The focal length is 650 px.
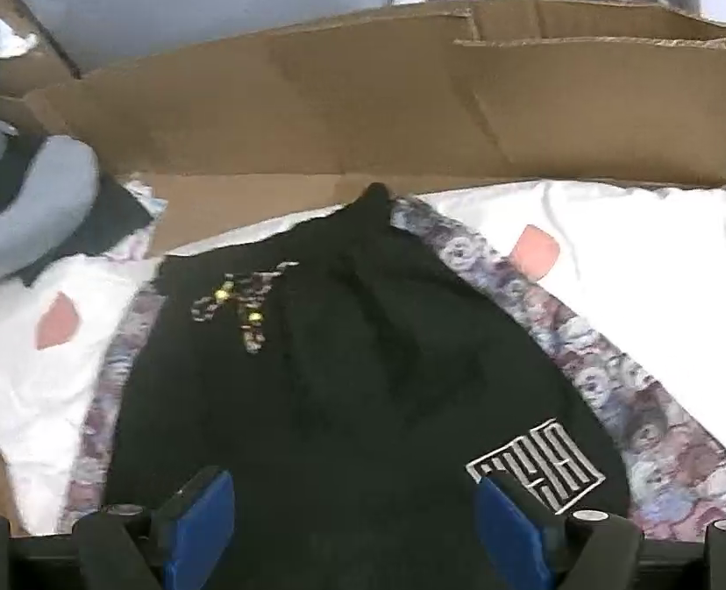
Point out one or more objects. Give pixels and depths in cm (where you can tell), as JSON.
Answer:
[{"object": "black shorts", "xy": [374, 400], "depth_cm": 58.4}, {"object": "white block-letter logo", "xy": [541, 479]}, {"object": "floral-print garment", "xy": [594, 400], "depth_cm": 51.1}]

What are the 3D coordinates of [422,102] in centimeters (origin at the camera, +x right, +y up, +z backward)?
(5.9, 19.5, -63.6)

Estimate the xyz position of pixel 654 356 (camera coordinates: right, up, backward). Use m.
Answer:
(0.248, -0.050, -0.515)

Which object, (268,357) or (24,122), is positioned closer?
(268,357)

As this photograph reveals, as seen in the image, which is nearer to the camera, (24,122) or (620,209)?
(620,209)

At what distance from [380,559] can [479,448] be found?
0.124m

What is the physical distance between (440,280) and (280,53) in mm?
289

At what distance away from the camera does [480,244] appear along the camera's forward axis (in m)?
0.621

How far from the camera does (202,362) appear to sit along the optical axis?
671 mm

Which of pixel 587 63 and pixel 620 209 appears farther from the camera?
pixel 620 209

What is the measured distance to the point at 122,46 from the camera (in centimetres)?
77.1

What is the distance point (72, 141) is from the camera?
83.5 cm

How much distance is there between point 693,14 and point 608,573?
497 millimetres

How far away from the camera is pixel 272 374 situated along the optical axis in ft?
2.096

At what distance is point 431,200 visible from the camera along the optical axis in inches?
27.55

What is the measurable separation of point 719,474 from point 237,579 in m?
0.417

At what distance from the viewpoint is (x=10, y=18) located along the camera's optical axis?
0.722 metres

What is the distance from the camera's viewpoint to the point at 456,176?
2.355 ft
